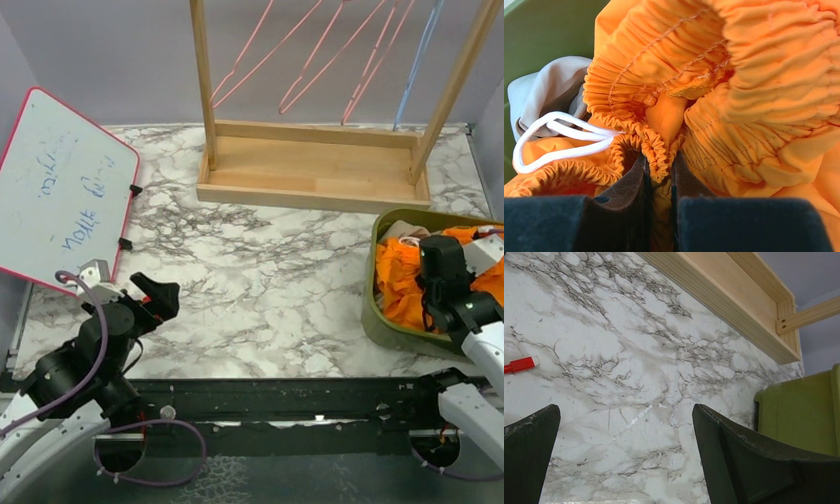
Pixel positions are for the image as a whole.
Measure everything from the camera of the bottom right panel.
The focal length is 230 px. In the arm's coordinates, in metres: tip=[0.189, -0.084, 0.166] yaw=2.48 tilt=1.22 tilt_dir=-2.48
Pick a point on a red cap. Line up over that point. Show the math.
Red cap: at (523, 364)
Spot straight below the gripper: (558, 426)
Error right in the image ~ -0.050 m
Error up in the image ~ 0.065 m
Image right, in the arm's axes = (cos(yaw), sin(yaw)) = (cos(2.48), sin(2.48)) = (-0.789, 0.614)
Image up, in the arm's axes = (-sin(yaw), cos(yaw)) = (-0.614, -0.789)
Move = error right * image right + error up * image up = -0.050 * (-0.789, 0.614) + 0.065 * (-0.614, -0.789) = (0.000, -0.082) m
Goal = tip + move = (0.189, -0.084) + (0.000, -0.082) = (0.189, -0.166) m
Length of the move = sqrt(0.000**2 + (-0.082)**2) = 0.082 m
Lined up before moving (within 0.02 m)? 0.082 >= 0.02, so no
